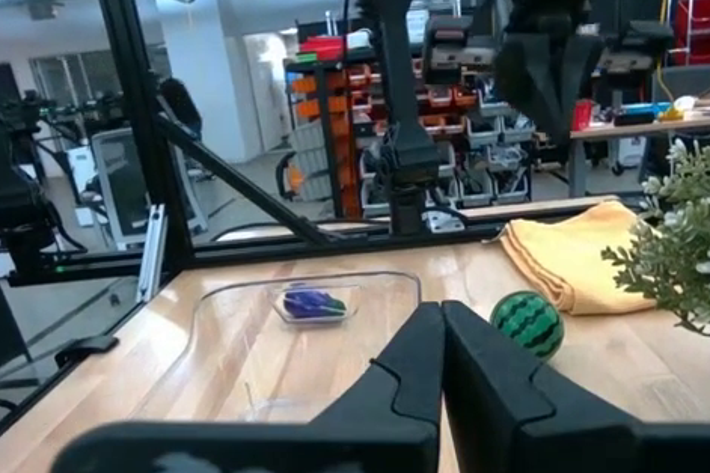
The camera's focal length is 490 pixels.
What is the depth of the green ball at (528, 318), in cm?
39.7
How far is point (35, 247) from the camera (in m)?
0.739
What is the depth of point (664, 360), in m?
0.394
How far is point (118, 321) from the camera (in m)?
0.586
